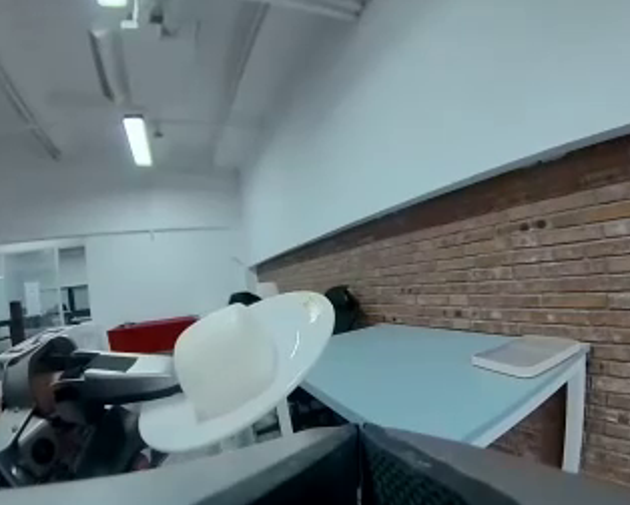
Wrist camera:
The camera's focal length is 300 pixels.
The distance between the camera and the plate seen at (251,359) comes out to 17.4 cm.
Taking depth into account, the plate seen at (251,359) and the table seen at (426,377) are 81.2 cm apart.
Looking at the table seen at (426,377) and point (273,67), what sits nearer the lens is the table seen at (426,377).
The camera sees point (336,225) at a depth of 216.5 cm.
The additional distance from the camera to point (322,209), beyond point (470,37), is 132.5 cm.
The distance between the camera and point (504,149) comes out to 95.5 cm.
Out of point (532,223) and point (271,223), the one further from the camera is point (271,223).
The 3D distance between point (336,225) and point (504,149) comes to 133.7 cm.
